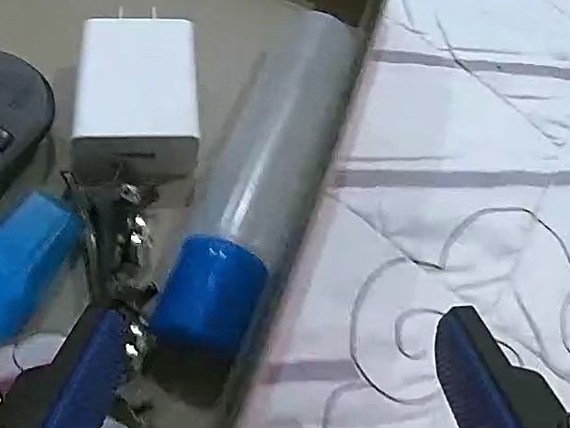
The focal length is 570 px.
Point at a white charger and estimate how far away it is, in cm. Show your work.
Position in the image: (137, 86)
Edge pixels: (74, 102), (198, 102)
Size in pixels = 198 - 74 = 124 px
Actual size ≈ 3.7 cm
Distance from the camera = focal length × actual size / size in pixels = 570 × 3.7 / 124 = 17.0 cm
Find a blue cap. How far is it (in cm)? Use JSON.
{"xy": [213, 293], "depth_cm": 14.0}
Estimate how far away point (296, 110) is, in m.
0.177
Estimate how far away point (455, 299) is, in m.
0.178
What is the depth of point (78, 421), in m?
0.084
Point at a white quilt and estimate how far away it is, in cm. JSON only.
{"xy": [543, 187], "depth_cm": 21.0}
